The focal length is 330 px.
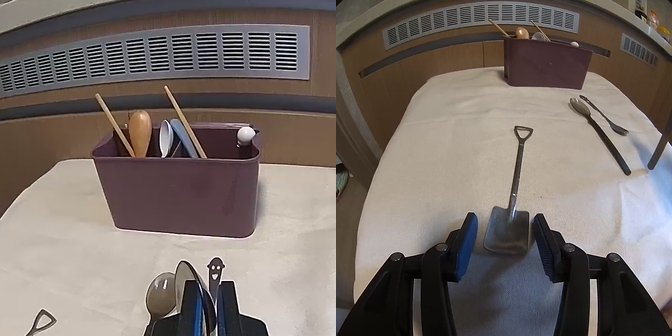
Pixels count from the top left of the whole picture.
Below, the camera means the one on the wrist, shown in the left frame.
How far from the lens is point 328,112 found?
0.45 meters

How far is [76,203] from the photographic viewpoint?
1.594 ft

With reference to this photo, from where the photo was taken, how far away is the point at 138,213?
1.291 feet

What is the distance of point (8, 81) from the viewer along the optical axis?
60.9cm

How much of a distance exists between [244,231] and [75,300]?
0.669 ft

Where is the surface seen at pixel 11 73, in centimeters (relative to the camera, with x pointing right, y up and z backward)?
(-31.9, 19.6, -59.7)

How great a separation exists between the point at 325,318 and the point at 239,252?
126mm

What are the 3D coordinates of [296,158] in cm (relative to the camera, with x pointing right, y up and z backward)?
(20.0, 1.8, -49.0)

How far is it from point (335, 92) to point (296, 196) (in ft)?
0.54

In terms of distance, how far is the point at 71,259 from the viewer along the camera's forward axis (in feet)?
1.24

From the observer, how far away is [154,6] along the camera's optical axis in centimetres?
45.4

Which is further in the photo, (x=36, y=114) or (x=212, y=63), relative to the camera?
(x=36, y=114)

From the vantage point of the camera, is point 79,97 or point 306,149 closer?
point 306,149

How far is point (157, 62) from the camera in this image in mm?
496

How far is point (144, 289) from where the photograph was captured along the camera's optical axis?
12.69 inches

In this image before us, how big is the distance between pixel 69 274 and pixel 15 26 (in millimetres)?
443

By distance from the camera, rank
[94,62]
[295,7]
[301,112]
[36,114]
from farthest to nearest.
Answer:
[36,114], [94,62], [301,112], [295,7]

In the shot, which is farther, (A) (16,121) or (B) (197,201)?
(A) (16,121)

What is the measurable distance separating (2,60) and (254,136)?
1.737 feet

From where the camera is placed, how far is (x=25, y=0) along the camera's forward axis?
1.578 ft

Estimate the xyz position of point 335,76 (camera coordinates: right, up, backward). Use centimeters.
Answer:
(23.3, 13.5, -41.3)

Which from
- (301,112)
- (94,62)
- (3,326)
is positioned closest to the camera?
(3,326)

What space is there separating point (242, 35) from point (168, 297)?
35.7 cm
